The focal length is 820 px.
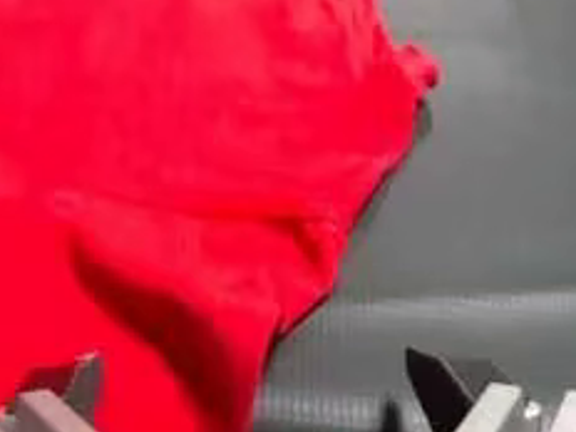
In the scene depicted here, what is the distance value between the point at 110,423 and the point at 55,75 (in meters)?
0.17

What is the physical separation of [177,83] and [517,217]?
144 millimetres

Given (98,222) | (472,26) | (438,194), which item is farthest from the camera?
(472,26)

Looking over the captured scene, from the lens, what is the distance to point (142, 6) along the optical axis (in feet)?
1.23

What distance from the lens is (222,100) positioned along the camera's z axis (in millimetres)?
330

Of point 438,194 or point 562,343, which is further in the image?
point 438,194

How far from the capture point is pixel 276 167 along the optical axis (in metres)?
0.30

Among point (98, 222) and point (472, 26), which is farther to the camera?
point (472, 26)

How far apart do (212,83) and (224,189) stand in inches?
2.56

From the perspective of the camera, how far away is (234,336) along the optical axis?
0.733ft

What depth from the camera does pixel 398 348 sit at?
259 millimetres

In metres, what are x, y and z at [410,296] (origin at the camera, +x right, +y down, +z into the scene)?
(0.040, 0.026, 0.275)

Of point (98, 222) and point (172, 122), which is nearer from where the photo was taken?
point (98, 222)

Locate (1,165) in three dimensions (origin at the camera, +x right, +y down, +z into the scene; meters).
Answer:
(-0.105, -0.019, 0.289)

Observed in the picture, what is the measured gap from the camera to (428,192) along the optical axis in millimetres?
316

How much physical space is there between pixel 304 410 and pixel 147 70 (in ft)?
0.55

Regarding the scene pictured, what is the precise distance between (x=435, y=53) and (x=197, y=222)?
174 millimetres

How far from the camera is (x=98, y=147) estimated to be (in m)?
0.30

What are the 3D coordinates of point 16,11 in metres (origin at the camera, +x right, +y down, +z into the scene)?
(-0.127, -0.095, 0.366)

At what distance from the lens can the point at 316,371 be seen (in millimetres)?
250

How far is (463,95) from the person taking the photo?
366 mm

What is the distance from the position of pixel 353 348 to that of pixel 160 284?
65 millimetres

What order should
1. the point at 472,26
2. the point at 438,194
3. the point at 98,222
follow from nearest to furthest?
the point at 98,222
the point at 438,194
the point at 472,26
